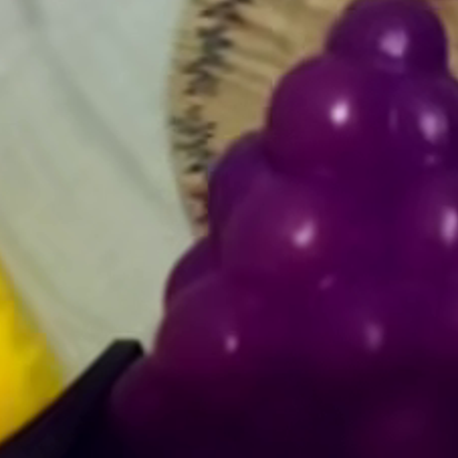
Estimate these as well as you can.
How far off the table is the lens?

About 378 mm.

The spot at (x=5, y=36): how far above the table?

About 0 mm.

